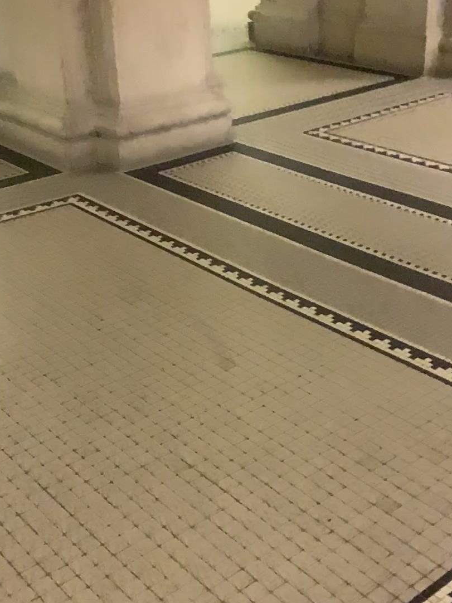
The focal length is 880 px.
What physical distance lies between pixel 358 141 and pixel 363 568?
3076mm

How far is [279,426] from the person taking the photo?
230 cm

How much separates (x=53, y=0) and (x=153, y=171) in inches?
35.2

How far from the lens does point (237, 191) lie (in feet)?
13.0

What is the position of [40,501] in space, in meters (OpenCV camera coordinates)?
(-0.43, 0.47, 2.06)

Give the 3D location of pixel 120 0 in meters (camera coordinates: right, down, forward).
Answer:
(-0.49, -1.40, 4.16)

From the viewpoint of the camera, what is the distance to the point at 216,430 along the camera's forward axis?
2292 mm

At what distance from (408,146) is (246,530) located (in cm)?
295

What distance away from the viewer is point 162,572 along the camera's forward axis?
5.99 feet

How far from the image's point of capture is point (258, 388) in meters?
2.47

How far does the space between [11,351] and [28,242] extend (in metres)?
0.91

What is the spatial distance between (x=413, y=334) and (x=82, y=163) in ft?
7.30

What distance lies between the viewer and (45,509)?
2031 millimetres

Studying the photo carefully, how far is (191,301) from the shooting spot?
2.99 m

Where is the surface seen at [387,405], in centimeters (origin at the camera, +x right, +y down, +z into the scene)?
(44, 28, 236)

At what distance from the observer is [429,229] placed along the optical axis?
11.4 feet

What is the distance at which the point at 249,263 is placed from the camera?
3.26 metres
